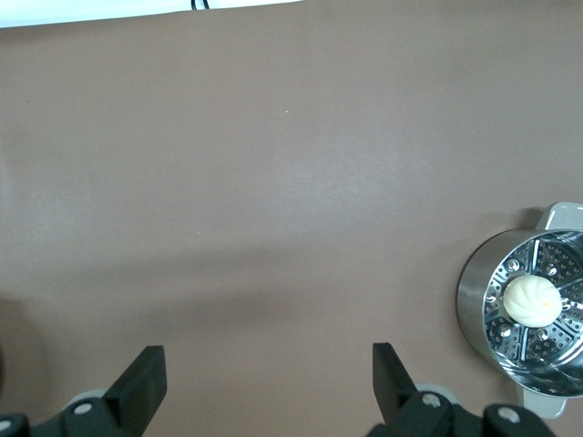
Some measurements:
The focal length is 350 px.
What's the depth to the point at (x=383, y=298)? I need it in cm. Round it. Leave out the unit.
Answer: 56
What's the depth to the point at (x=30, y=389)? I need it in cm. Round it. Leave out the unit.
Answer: 56
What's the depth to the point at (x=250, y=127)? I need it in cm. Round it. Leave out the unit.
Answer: 55
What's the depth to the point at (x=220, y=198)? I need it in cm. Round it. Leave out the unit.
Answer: 55
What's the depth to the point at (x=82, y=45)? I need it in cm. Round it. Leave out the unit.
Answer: 54
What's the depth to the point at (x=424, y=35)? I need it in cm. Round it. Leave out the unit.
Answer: 55
